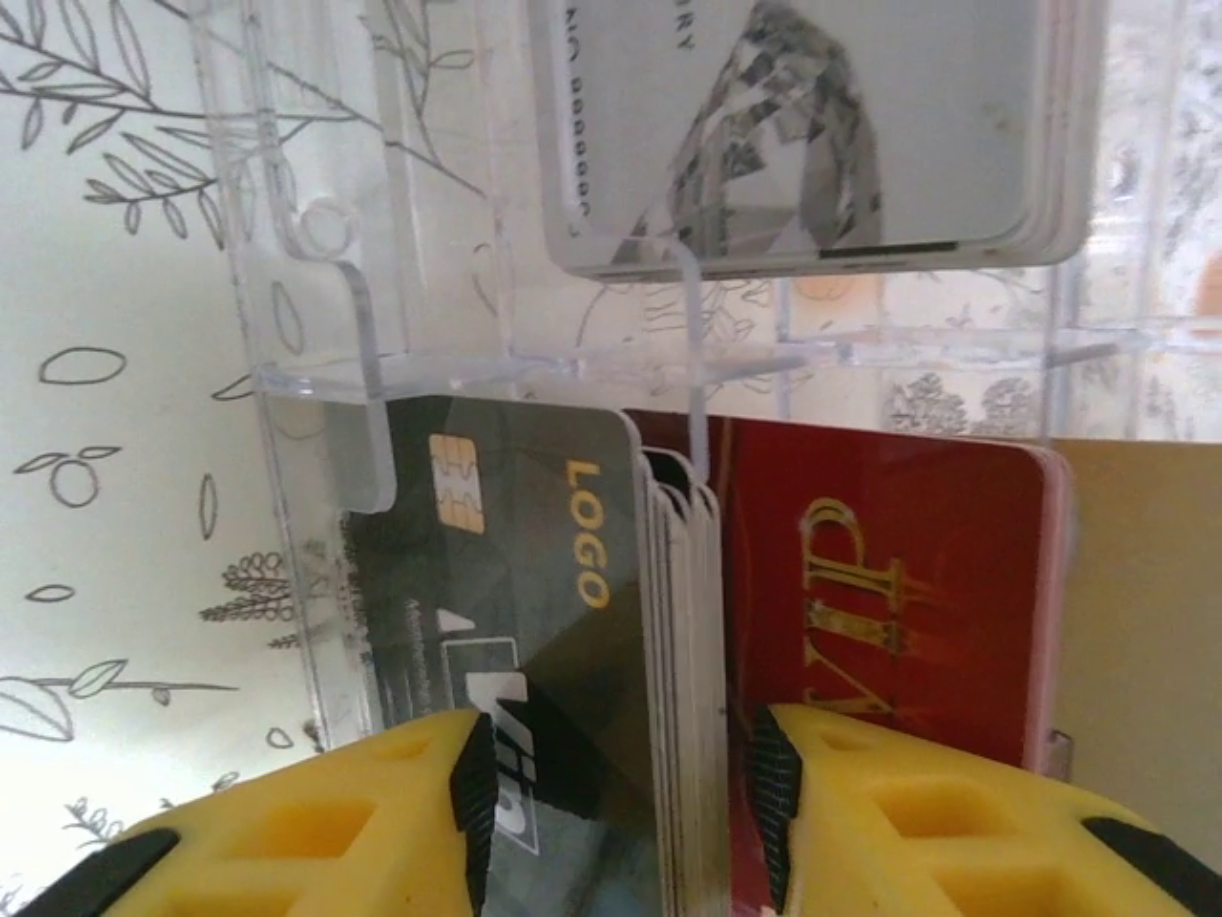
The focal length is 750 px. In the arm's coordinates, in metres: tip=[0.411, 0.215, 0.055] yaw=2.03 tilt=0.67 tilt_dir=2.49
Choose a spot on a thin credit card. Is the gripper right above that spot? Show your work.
Thin credit card: at (499, 572)
Where the gripper would land: (626, 742)
Offset right in the image ≈ -0.015 m
Offset up in the image ≈ 0.024 m
Image right, in the arm's axes = (cos(yaw), sin(yaw)) = (cos(2.03), sin(2.03)) = (-0.443, 0.896)
Image up, in the arm's axes = (-sin(yaw), cos(yaw)) = (-0.896, -0.443)
Move = offset right · image right + offset up · image up = -0.015 · (-0.443, 0.896) + 0.024 · (-0.896, -0.443) = (-0.015, -0.024) m
New position = tip + move = (0.411, 0.215) + (-0.015, -0.024) = (0.396, 0.191) m
Distance to move = √((-0.015)² + (-0.024)²) = 0.028 m
Lined up (within 0.02 m)? 0.028 ≥ 0.02, so no
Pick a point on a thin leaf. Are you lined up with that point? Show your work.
Thin leaf: at (90, 682)
Where the gripper would land: (626, 742)
Offset right in the image ≈ -0.054 m
Offset up in the image ≈ 0.009 m
Image right, in the arm's axes = (cos(yaw), sin(yaw)) = (cos(2.03), sin(2.03)) = (-0.443, 0.896)
Image up, in the arm's axes = (-sin(yaw), cos(yaw)) = (-0.896, -0.443)
Move = offset right · image right + offset up · image up = -0.054 · (-0.443, 0.896) + 0.009 · (-0.896, -0.443) = (0.016, -0.052) m
New position = tip + move = (0.411, 0.215) + (0.016, -0.052) = (0.427, 0.163) m
Distance to move = √(0.016² + (-0.052)²) = 0.054 m
Lined up (within 0.02 m)? 0.054 ≥ 0.02, so no
